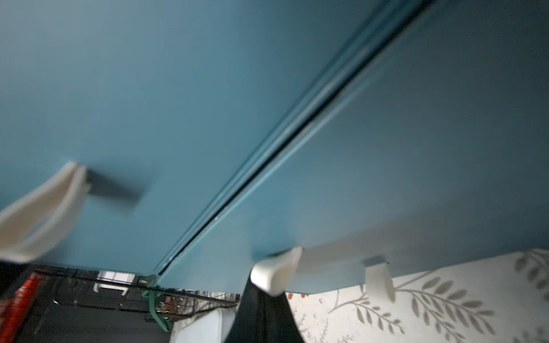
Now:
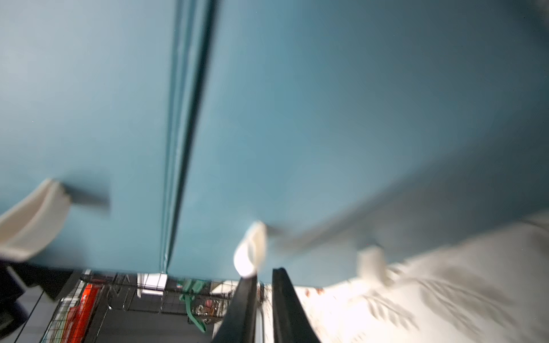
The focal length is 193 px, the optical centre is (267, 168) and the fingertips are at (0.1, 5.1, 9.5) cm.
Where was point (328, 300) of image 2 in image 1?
[312, 304]
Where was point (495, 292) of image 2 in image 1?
[479, 305]
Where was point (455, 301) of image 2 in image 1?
[441, 311]
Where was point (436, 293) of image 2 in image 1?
[425, 303]
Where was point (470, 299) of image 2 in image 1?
[456, 309]
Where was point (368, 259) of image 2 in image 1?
[373, 272]
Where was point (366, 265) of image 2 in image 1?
[371, 276]
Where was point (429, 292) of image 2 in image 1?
[418, 302]
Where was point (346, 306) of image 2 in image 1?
[333, 311]
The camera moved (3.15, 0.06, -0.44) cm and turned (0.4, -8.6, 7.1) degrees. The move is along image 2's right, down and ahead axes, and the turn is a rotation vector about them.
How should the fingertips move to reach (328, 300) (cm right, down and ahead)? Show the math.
Same point in image 1: (312, 304)
Lens distortion: small
Without the rotation = (312, 304) rotated by (-0.4, 8.6, -7.1) degrees = (362, 305)
Parallax in x = 362 - 328 = 34 px
Pixels from centre = 362 - 267 = 95 px
Depth = (focal length * move right - pixels from centre * move ahead) / parallax = (193 * 3.15 - 95 * (-0.44)) / 34 = (607.95 - (-41.8)) / 34 = 649.75 / 34 = 19.1 cm
Right of the camera: about 6.0 cm
Down from the camera: about 12.2 cm
Offset = (right, down, depth) - fingertips = (6.0, 12.2, 19.1) - (0.1, 5.1, 9.5) = (5.9, 7.1, 9.6) cm
Between the fingers? no
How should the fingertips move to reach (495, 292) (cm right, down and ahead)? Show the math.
Same point in image 1: (479, 305)
Lens distortion: small
Without the rotation = (479, 305) rotated by (-0.4, 8.6, -7.1) degrees = (579, 302)
Parallax in x = 579 - 495 = 84 px
Pixels from centre = 579 - 267 = 312 px
Depth = (focal length * move right - pixels from centre * move ahead) / parallax = (193 * 3.15 - 312 * (-0.44)) / 84 = (607.95 - (-137.28)) / 84 = 745.23 / 84 = 8.9 cm
Right of the camera: about 10.5 cm
Down from the camera: about 5.3 cm
Offset = (right, down, depth) - fingertips = (10.5, 5.3, 8.9) - (0.1, 5.1, 9.5) = (10.4, 0.2, -0.6) cm
Between the fingers? no
